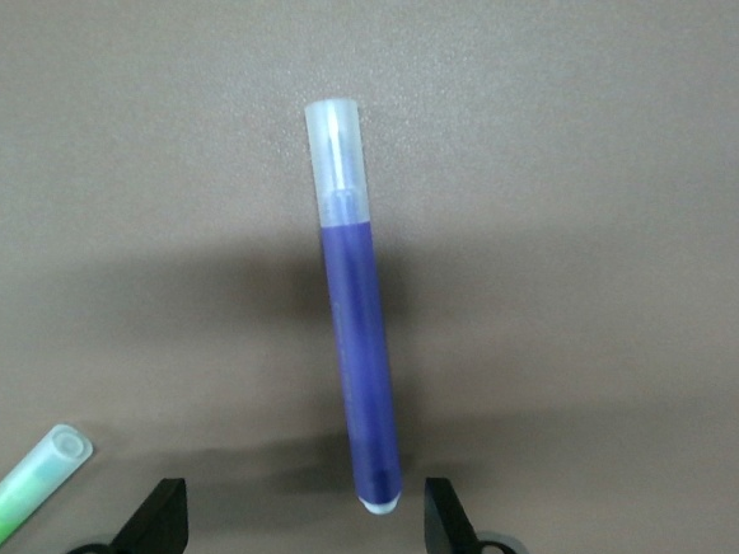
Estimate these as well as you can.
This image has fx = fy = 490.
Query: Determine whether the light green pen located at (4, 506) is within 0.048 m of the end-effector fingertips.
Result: No
